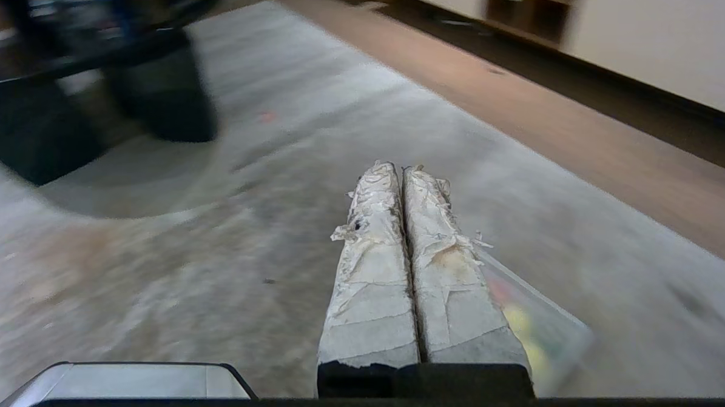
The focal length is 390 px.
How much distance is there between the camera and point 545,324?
68.4 centimetres

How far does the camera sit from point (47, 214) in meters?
1.055

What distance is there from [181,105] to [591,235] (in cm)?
112.8

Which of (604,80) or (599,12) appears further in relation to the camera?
(604,80)

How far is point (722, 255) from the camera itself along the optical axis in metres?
0.816

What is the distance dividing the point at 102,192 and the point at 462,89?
46.00 inches

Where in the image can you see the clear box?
(542, 327)

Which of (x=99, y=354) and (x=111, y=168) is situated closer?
(x=99, y=354)

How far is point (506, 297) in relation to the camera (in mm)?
724

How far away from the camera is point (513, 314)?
69.7cm

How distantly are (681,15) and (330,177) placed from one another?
3.197 feet

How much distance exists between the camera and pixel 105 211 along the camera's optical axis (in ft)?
3.425

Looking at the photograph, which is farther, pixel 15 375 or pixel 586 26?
pixel 586 26

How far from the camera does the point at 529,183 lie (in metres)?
0.999

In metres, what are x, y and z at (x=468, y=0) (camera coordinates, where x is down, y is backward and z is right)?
(-0.777, -1.472, 0.403)

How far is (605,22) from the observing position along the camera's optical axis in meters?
1.101

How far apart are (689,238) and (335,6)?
178.9cm

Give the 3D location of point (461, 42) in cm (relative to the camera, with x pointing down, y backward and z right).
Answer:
(-67.1, -160.5, 41.0)
